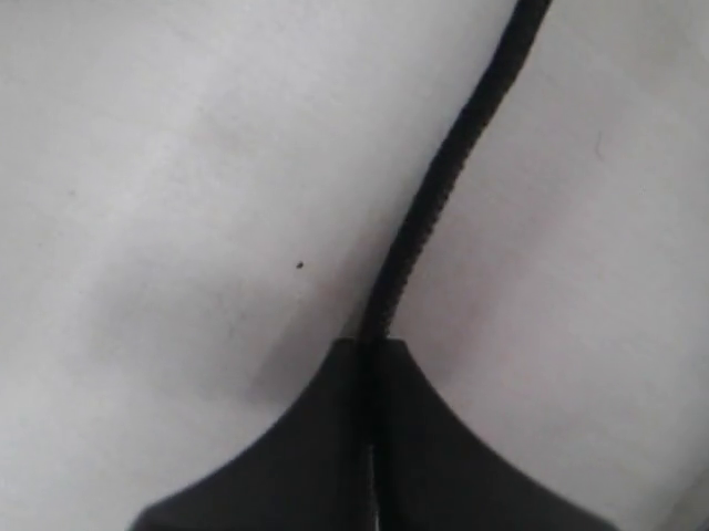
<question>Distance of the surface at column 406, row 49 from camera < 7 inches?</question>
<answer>yes</answer>
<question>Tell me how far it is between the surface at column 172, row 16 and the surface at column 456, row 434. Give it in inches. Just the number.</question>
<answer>3.7</answer>
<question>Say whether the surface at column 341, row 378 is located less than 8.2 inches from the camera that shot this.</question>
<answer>yes</answer>
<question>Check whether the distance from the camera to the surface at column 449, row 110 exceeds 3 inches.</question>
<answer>yes</answer>
